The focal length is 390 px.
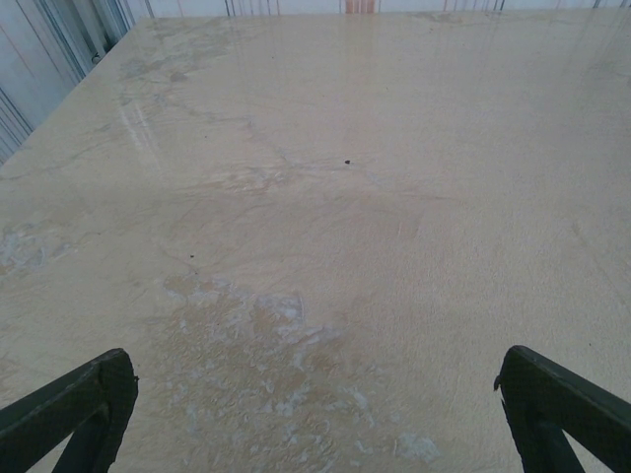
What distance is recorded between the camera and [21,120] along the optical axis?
1.164ft

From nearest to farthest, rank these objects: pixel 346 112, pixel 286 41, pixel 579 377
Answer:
pixel 579 377, pixel 346 112, pixel 286 41

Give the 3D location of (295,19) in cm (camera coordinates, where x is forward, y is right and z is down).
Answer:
(40.0, -1.7, -22.5)

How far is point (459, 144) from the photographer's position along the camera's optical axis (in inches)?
9.95

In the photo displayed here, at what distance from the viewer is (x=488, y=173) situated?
0.23 metres

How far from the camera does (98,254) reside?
212mm

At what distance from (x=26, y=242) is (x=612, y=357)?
30.2 centimetres

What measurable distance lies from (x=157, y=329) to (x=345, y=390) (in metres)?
0.09

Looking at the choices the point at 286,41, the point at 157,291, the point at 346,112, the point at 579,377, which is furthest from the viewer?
the point at 286,41

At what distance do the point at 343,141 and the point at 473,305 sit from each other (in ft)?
0.46

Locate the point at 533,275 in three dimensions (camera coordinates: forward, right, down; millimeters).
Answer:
(185, 108, 20)

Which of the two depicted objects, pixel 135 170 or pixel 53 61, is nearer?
pixel 135 170

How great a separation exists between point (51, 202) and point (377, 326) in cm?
21.6

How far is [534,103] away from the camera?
0.906 feet

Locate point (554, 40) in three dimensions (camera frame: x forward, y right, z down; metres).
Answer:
(0.335, 0.214, -0.170)

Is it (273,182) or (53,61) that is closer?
(273,182)

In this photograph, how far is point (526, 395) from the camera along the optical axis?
0.08m

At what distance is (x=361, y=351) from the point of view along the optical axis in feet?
0.55

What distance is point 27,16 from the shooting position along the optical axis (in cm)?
35.9

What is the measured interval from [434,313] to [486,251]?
4.8 centimetres

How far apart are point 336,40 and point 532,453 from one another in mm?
364

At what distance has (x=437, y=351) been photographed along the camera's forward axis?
164 mm

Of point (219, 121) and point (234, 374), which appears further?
point (219, 121)
